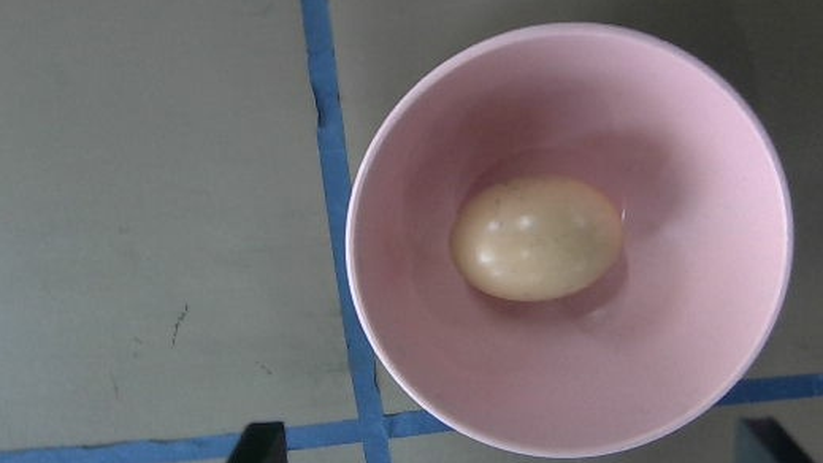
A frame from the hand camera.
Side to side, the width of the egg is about 2.3 inches.
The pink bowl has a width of 5.3 inches.
